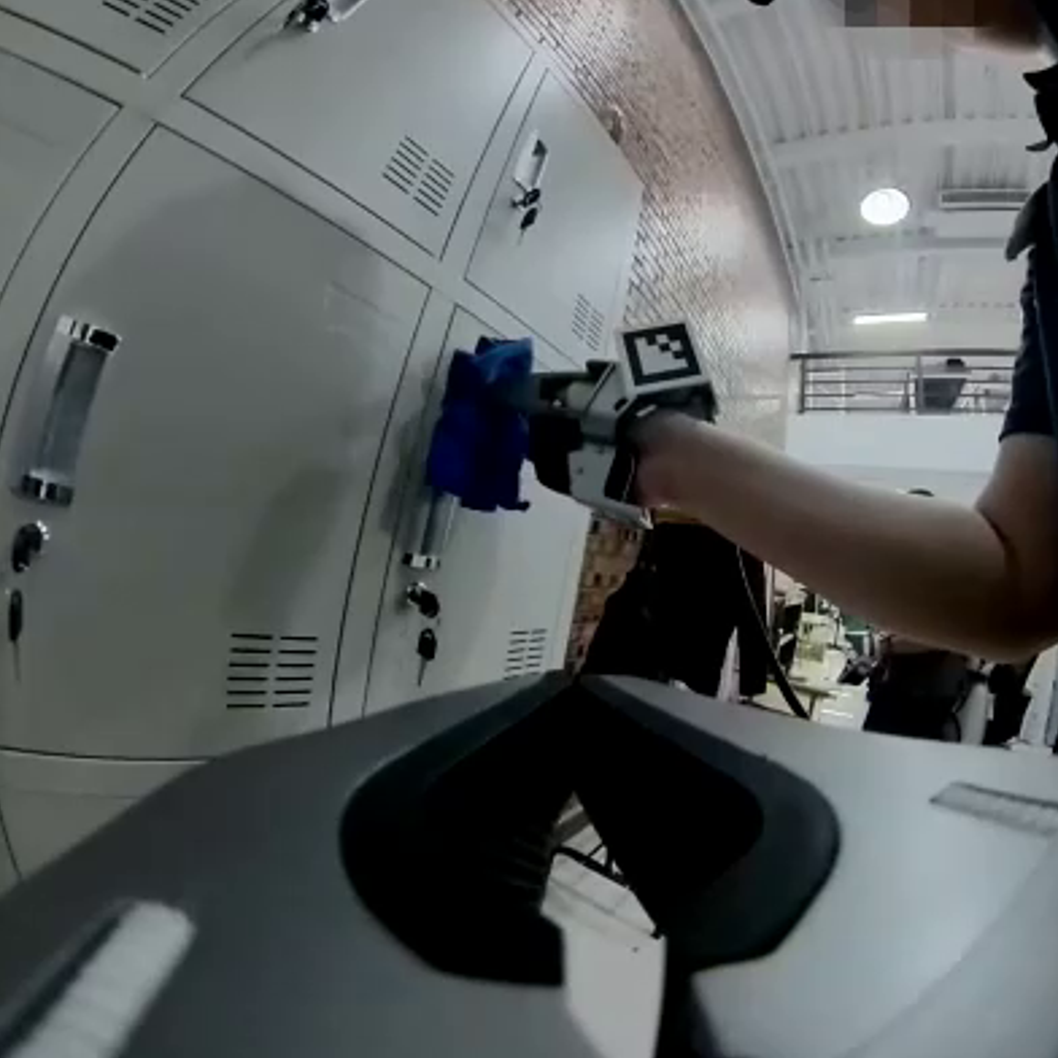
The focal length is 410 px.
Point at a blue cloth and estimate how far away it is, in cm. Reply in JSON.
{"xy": [479, 443], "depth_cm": 34.7}
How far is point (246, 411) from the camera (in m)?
0.23
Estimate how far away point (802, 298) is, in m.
4.79
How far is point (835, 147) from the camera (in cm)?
308.5
